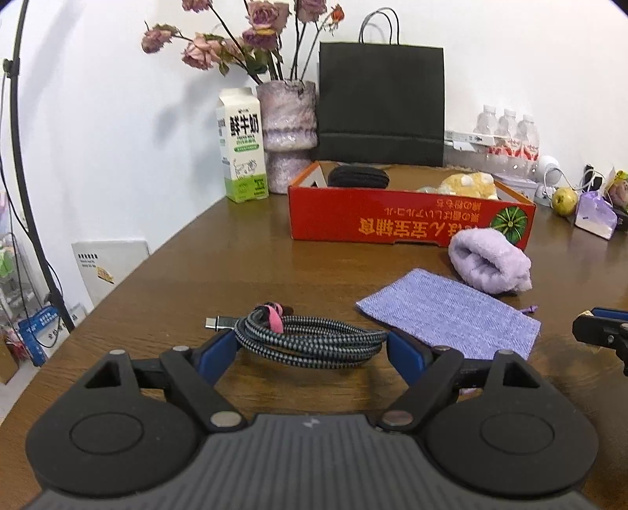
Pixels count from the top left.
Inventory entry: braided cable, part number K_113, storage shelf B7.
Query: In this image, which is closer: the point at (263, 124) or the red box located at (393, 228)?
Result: The red box located at (393, 228).
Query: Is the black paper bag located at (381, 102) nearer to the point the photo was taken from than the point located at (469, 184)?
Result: Nope.
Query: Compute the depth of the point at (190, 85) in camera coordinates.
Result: 60 centimetres.
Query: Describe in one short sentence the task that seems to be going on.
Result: The gripper seems to be picking up or putting down a coiled braided cable on the table.
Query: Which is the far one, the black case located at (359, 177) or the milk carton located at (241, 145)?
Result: The milk carton.
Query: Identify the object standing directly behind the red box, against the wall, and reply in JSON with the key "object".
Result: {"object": "black paper bag"}
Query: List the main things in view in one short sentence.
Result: The view shows a wooden table with a coiled cable, a folded cloth, a rolled towel, a red box, a black paper bag, a carton, a vase of flowers and some plastic bottles.
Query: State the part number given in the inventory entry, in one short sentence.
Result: The part number is K_113.
